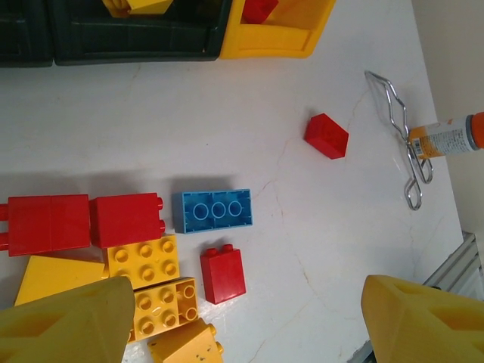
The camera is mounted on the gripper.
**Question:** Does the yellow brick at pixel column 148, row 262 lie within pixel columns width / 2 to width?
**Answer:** no

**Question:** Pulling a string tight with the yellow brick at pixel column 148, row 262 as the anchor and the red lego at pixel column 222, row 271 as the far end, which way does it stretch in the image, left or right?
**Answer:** right

